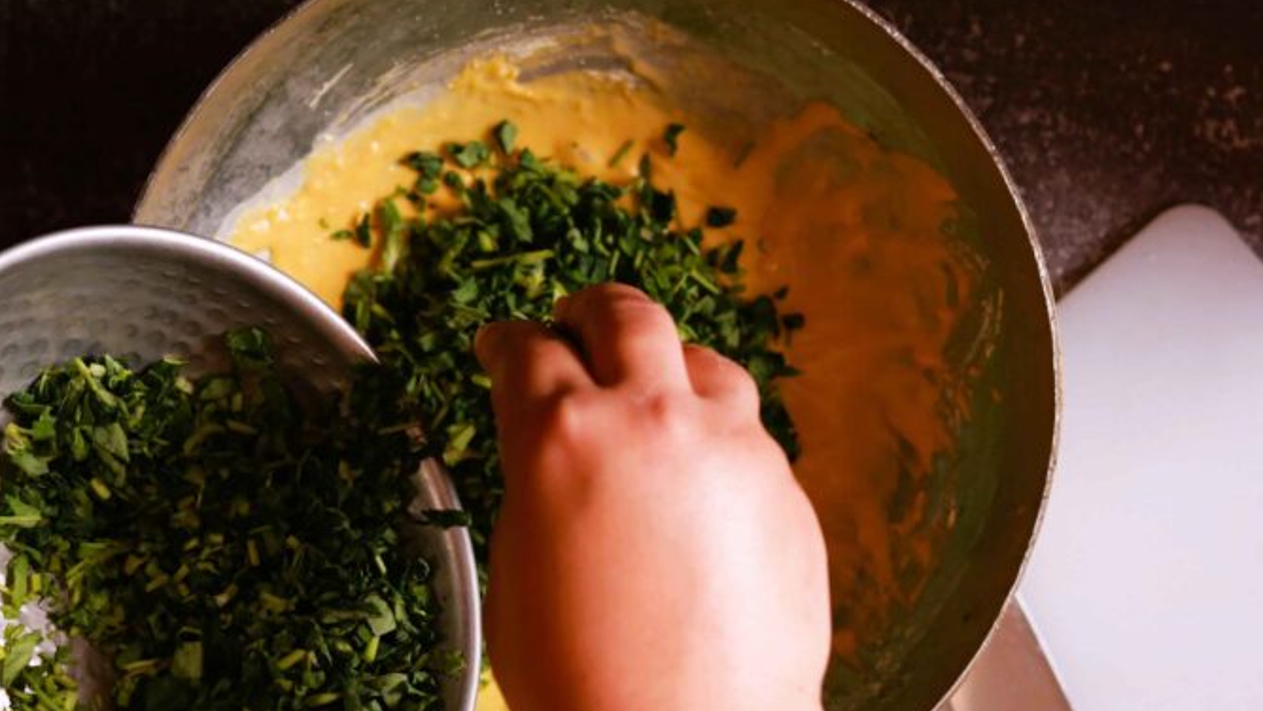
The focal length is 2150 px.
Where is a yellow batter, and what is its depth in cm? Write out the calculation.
Pixel: (795, 242)
Opposite edges: (409, 106), (953, 396)
Span in the image = √((953 − 409)² + (396 − 106)²) = 616 px
Real span ≈ 20.3 cm
Depth = focal length × real span ÷ span in the image = 2150 × 20.3 ÷ 616 = 70.9 cm
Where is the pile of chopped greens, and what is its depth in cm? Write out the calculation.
Pixel: (524, 273)
Opposite edges: (346, 292), (781, 292)
Span in the image = 781 − 346 = 435 px
Real span ≈ 14.0 cm
Depth = focal length × real span ÷ span in the image = 2150 × 14.0 ÷ 435 = 69.2 cm
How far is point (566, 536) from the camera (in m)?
0.539
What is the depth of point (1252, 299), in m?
0.766
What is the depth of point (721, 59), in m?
0.698
